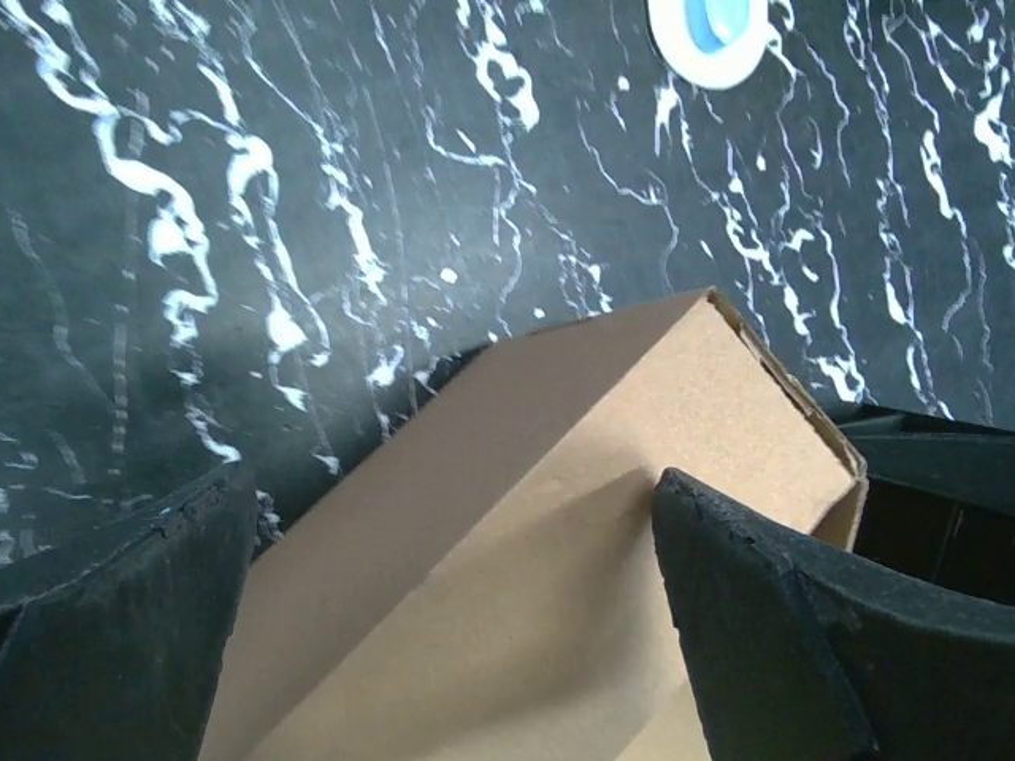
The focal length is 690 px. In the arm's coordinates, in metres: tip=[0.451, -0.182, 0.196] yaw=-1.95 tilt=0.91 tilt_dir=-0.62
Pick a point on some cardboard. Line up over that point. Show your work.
Cardboard: at (452, 634)
Where the gripper would land: (346, 422)
Offset right in the image ≈ -0.003 m
Offset up in the image ≈ -0.032 m
Image right, in the arm's axes = (cos(yaw), sin(yaw)) = (cos(-1.95), sin(-1.95)) = (-0.370, -0.929)
Image up, in the arm's axes = (-sin(yaw), cos(yaw)) = (0.929, -0.370)
Move = offset right · image right + offset up · image up = -0.003 · (-0.370, -0.929) + (-0.032) · (0.929, -0.370) = (-0.029, 0.015) m
Target = tip + move = (0.451, -0.182) + (-0.029, 0.015) = (0.422, -0.167) m
Distance to move = √((-0.029)² + 0.015²) = 0.033 m
Already lined up (within 0.02 m)? 0.033 ≥ 0.02, so no
